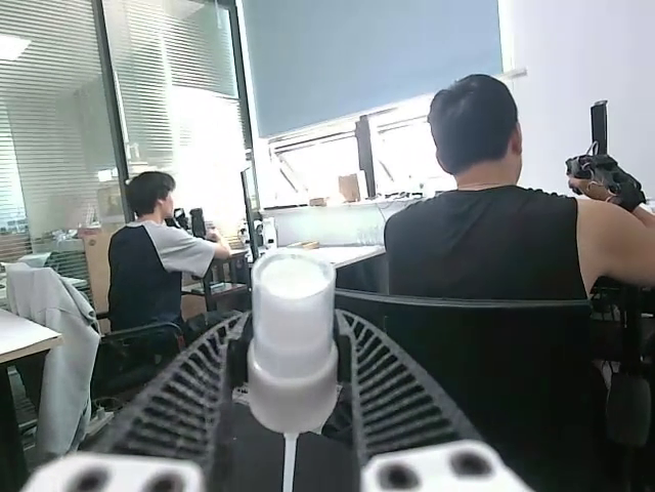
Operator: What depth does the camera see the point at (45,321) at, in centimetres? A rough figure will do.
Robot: 146
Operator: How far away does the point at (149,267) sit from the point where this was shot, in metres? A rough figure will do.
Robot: 1.88
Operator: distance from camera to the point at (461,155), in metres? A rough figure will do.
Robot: 0.81
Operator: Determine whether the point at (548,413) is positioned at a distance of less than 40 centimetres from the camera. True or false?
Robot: false
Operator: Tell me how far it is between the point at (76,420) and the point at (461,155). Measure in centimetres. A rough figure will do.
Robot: 144
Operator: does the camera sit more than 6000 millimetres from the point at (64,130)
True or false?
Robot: false
